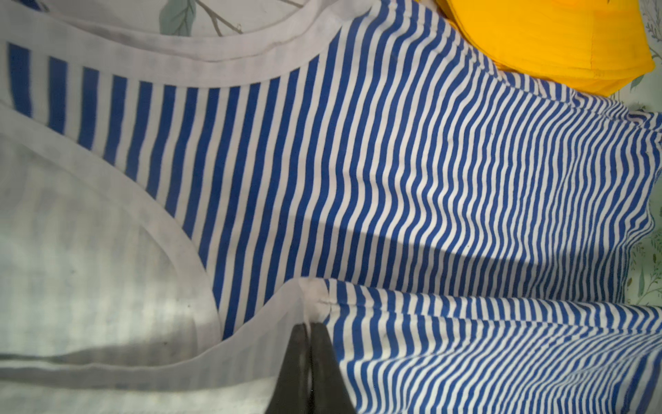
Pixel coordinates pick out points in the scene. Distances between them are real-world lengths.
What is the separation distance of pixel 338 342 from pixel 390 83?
14.5cm

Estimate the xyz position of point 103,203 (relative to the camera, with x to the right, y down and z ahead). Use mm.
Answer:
(-97, -1, 108)

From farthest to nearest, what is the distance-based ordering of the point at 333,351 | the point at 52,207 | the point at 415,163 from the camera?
the point at 415,163
the point at 52,207
the point at 333,351

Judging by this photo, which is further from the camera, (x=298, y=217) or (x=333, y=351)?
(x=298, y=217)

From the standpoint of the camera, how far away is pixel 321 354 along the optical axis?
0.073 meters

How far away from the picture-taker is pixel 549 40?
16.6 centimetres

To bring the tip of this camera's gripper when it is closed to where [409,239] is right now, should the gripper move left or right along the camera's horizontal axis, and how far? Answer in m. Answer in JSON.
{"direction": "right", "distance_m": 0.065}

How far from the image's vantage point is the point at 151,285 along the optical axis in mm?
114

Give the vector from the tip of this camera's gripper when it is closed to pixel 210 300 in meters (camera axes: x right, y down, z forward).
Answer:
(-0.052, -0.005, 0.026)

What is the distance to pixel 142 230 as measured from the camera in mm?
112

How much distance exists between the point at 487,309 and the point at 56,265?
0.236m

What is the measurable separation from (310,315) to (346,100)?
112mm

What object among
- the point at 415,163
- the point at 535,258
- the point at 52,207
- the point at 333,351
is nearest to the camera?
the point at 333,351

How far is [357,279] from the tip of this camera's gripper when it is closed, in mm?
59

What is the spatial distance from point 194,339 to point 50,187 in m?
0.093

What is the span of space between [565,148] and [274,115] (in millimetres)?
241

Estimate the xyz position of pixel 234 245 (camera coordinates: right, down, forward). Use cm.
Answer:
(-4.2, 2.0, 12.5)

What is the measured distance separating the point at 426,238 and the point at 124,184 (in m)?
0.175

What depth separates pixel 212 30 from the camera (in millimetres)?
119

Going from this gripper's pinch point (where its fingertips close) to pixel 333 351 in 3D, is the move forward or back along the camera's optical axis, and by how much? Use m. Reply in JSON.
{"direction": "back", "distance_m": 0.019}

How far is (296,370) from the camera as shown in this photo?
0.065m

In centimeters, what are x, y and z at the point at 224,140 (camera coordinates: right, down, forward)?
(-4.6, -3.2, 12.2)

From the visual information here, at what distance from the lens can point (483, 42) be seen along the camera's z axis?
5.95 inches

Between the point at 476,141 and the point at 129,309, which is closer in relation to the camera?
the point at 129,309

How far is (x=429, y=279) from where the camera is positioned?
0.531ft

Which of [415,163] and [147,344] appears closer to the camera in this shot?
[147,344]

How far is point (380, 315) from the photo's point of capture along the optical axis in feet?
0.412
